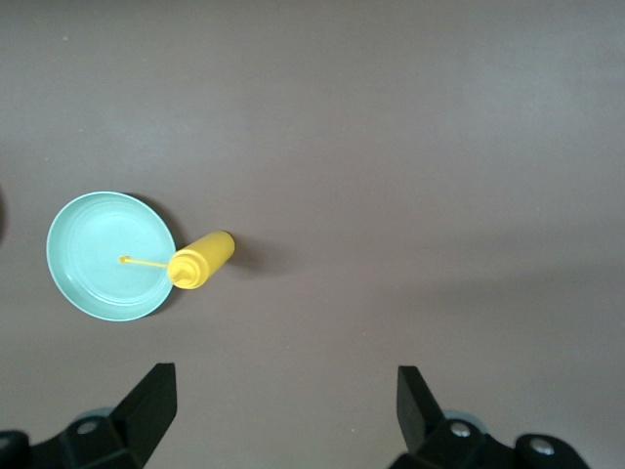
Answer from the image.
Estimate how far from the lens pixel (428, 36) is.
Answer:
Estimated at 50.4 cm.
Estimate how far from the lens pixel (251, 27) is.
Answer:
Estimated at 51.2 cm.
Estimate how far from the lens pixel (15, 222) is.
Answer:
Estimated at 58.1 cm.
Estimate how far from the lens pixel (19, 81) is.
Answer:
Estimated at 54.1 cm.
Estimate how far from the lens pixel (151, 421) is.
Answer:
Estimated at 12.7 cm.
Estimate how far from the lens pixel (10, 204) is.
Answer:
Estimated at 57.6 cm.
